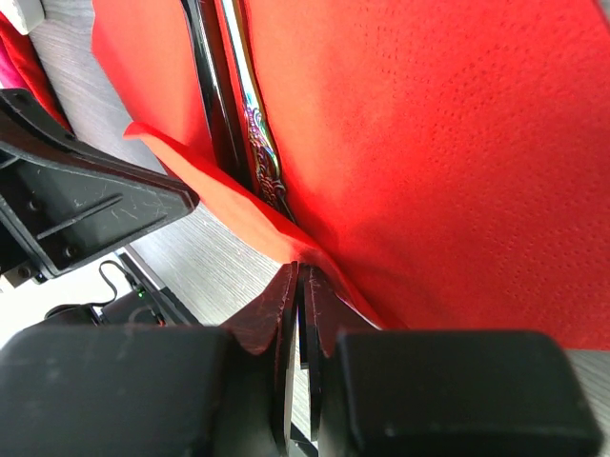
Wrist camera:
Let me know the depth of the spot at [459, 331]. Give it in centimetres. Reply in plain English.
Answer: The spot at [459, 331] has a depth from the camera of 3.5cm.
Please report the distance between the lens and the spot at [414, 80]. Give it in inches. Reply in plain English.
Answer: From where the picture was taken, the spot at [414, 80] is about 3.1in away.
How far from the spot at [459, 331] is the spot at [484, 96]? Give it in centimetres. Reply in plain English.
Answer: The estimated distance from the spot at [459, 331] to the spot at [484, 96] is 5.2cm.
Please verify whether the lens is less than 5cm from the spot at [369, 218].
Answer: no
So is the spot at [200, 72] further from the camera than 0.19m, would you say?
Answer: no
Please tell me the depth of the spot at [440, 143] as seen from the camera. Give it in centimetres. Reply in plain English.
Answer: The spot at [440, 143] has a depth from the camera of 8.1cm.
